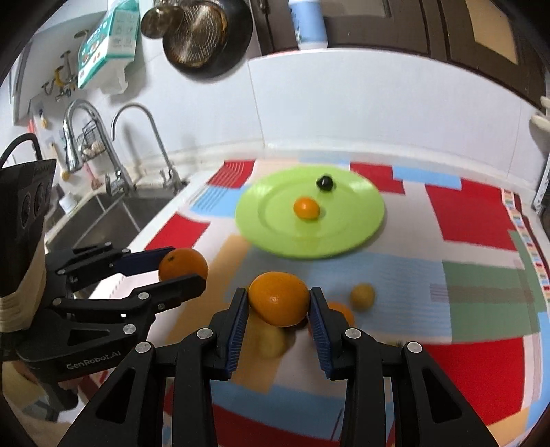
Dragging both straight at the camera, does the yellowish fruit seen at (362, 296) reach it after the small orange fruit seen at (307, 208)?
No.
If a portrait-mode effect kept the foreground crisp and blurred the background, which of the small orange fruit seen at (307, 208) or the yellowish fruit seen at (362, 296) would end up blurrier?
The small orange fruit.
